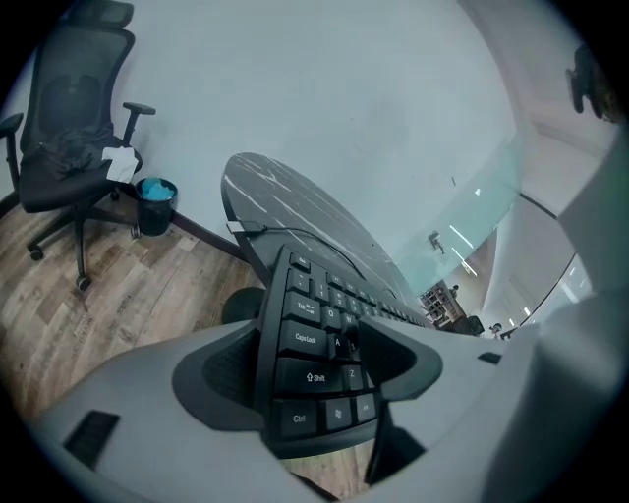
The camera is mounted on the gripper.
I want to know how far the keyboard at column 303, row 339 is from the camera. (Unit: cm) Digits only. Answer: 8.5
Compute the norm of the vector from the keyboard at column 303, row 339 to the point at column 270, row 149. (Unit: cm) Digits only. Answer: 78.3
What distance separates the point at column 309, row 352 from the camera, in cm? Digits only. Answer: 8.1
